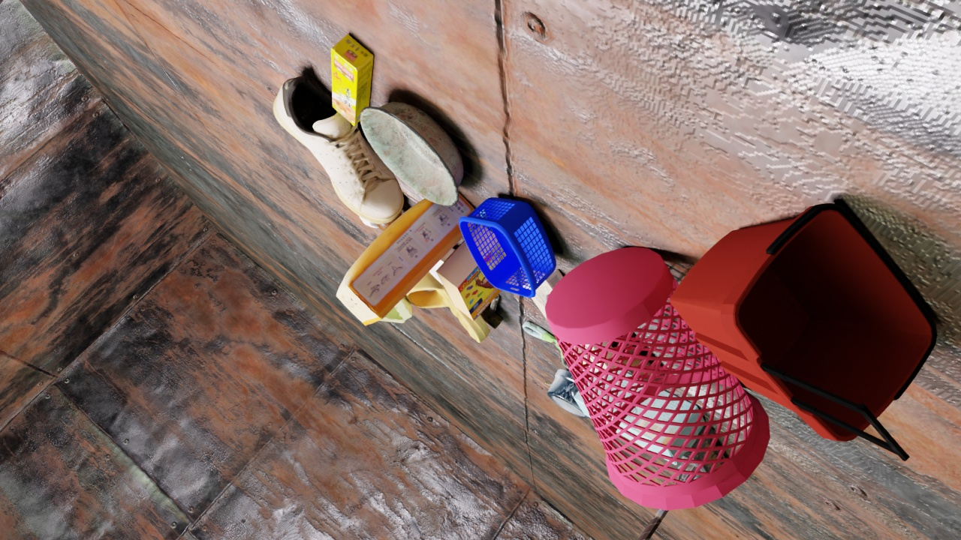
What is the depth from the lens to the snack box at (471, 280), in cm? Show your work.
Edges: (449, 255), (488, 308)
Actual size across the line of sight ~ 9.2 cm
Size in the image = sqrt((488 - 449)**2 + (308 - 255)**2) = 66 px
Focal length ~ 690 px
Depth = focal length * actual size / size in the image = 690 * 9.2 / 66 = 96.2 cm
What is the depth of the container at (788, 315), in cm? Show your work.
Edges: (715, 244), (907, 459)
Actual size across the line of sight ~ 19.9 cm
Size in the image = sqrt((907 - 715)**2 + (459 - 244)**2) = 288 px
Depth = focal length * actual size / size in the image = 690 * 19.9 / 288 = 47.7 cm
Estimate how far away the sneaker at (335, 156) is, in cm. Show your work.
Edges: (283, 82), (394, 220)
Actual size across the line of sight ~ 24.6 cm
Size in the image = sqrt((394 - 283)**2 + (220 - 82)**2) = 177 px
Depth = focal length * actual size / size in the image = 690 * 24.6 / 177 = 95.9 cm
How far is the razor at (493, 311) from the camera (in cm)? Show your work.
Edges: (501, 296), (482, 318)
Actual size across the line of sight ~ 4.9 cm
Size in the image = sqrt((501 - 482)**2 + (318 - 296)**2) = 29 px
Depth = focal length * actual size / size in the image = 690 * 4.9 / 29 = 116.6 cm
